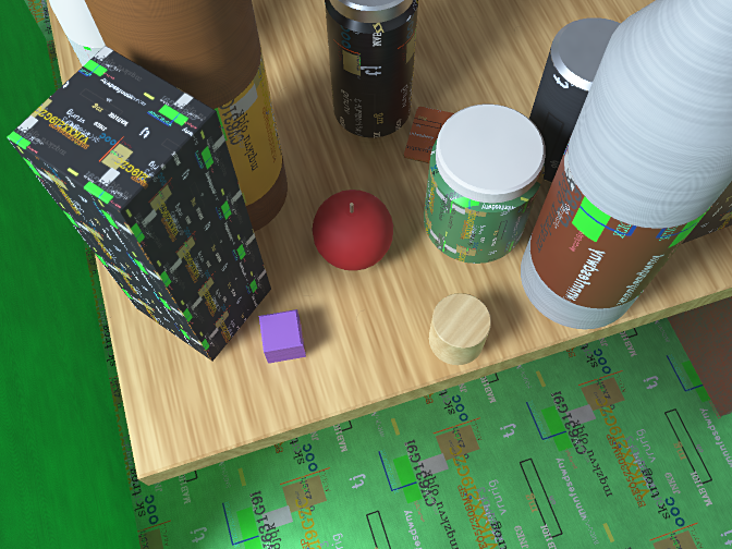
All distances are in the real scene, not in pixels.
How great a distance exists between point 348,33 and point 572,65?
0.503 feet

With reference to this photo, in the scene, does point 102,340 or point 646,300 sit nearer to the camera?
point 646,300

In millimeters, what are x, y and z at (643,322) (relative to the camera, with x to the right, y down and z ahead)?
(214, 37, 574)

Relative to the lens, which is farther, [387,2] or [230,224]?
[387,2]

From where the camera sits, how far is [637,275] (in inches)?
18.31

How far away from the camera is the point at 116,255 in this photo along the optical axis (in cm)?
43.7

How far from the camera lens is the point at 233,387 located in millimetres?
533

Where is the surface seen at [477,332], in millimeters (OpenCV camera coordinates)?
(76, 40, 507)

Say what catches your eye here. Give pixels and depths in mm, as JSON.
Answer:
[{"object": "cylinder", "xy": [459, 328], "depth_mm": 509}, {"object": "box", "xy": [150, 196], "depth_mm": 359}, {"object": "cube", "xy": [282, 336], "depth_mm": 520}, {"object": "jar", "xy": [483, 182], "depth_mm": 482}]

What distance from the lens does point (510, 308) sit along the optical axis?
556 mm

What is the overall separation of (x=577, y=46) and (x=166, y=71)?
0.901 ft

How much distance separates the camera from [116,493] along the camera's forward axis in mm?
1192

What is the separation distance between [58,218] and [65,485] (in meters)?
0.548

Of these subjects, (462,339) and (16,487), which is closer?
(462,339)

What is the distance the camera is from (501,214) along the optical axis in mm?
499

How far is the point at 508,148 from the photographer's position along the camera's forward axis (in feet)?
1.617

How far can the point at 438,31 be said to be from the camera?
0.672 metres

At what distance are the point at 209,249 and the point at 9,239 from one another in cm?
73.1
